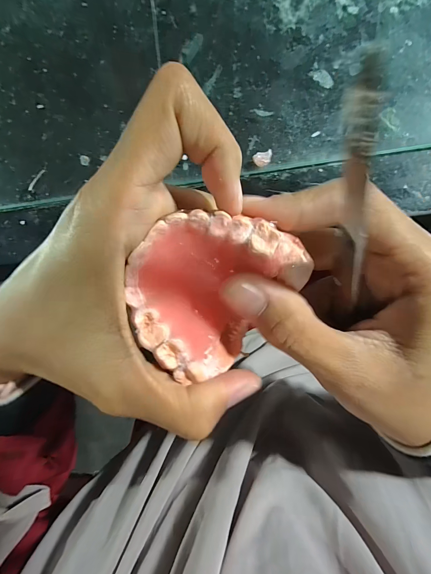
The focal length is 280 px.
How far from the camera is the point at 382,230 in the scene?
3.68 inches

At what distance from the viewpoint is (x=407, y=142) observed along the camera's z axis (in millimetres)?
139

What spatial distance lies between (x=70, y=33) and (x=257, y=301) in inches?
7.36

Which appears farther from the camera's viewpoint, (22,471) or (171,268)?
(22,471)

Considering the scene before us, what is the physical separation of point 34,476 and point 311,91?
307mm

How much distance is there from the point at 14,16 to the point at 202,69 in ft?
0.378

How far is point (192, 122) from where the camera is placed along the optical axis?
7.6cm

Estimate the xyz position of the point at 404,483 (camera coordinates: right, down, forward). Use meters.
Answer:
(0.101, 0.106, 0.150)

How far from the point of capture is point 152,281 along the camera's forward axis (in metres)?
0.097

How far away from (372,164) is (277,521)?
0.191 metres

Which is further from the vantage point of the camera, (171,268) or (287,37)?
(287,37)

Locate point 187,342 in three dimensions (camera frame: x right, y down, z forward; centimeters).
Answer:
(-1.0, 2.0, 9.9)

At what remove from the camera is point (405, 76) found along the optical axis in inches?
5.37

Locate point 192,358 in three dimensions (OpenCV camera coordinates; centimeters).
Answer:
(-0.8, 2.5, 9.9)

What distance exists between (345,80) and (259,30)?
2.01 inches

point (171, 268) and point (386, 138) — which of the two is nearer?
point (171, 268)

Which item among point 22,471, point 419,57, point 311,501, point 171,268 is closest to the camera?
point 171,268

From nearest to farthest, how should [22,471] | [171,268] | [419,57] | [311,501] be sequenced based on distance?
[171,268] < [419,57] < [311,501] < [22,471]

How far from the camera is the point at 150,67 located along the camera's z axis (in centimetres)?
15.3

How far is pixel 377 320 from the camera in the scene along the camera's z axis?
107mm

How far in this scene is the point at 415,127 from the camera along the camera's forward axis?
138mm

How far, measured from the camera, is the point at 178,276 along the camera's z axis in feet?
0.335

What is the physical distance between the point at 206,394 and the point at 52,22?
21.4 centimetres
